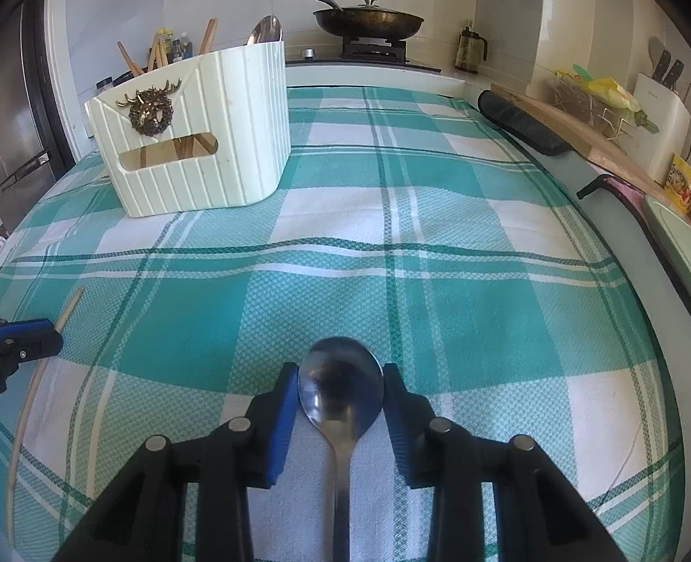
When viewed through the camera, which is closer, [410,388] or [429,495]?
[429,495]

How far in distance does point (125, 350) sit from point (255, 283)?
0.088 meters

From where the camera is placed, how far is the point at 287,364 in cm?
11.2

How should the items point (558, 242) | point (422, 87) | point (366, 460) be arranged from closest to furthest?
1. point (366, 460)
2. point (558, 242)
3. point (422, 87)

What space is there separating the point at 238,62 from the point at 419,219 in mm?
165

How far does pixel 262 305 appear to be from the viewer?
0.481 ft

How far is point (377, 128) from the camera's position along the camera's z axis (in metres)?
0.334

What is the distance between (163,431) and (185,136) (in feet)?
0.599

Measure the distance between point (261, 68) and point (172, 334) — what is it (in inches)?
6.86

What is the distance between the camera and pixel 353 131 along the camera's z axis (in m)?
0.324

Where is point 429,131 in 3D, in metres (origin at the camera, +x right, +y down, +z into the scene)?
(0.116, -0.207, 0.343)

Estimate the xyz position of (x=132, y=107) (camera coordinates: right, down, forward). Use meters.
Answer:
(-0.147, -0.125, 0.129)

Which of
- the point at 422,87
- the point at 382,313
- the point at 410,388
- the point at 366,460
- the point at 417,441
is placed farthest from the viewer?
the point at 422,87

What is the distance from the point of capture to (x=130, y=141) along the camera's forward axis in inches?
5.91

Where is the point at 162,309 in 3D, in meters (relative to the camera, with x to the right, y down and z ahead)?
(-0.108, 0.015, 0.143)

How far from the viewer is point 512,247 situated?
7.29 inches

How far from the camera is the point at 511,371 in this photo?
0.123 meters

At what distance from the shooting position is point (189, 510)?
3.01 inches

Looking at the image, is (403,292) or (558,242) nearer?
(403,292)

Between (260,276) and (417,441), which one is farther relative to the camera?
(260,276)

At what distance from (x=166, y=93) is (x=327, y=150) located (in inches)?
7.10

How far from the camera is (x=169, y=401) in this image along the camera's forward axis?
0.109 metres

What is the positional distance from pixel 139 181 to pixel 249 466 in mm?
226
